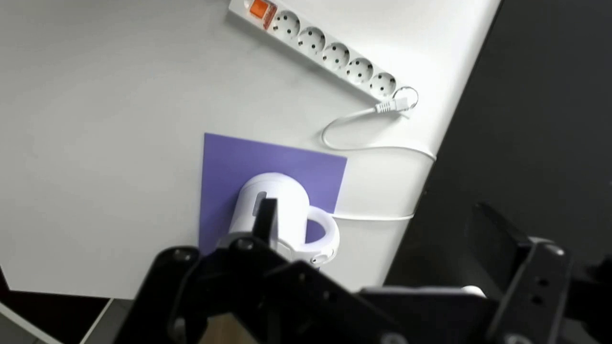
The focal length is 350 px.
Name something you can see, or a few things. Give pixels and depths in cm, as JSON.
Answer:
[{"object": "kettle", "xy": [291, 208], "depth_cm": 57.5}]

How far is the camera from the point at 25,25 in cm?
53.6

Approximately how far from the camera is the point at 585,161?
2.013 ft

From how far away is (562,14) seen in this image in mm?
517

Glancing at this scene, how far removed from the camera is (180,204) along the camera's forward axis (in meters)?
0.683

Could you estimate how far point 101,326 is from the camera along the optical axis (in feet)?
5.175

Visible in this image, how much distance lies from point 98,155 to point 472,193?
2.252 feet

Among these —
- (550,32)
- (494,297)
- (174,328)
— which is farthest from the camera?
(494,297)

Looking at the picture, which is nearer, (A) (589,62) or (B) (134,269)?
(A) (589,62)

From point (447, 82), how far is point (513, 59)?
0.102 meters

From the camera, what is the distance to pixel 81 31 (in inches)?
21.22

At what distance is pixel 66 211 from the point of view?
0.694m

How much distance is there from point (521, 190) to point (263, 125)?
48.3cm

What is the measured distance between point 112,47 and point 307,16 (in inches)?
12.16

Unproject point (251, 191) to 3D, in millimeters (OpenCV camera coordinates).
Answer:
(-97, 32, 606)

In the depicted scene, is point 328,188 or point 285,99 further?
point 328,188

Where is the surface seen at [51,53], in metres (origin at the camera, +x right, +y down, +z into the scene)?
(-0.404, -0.190, 0.554)

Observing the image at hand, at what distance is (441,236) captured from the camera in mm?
693
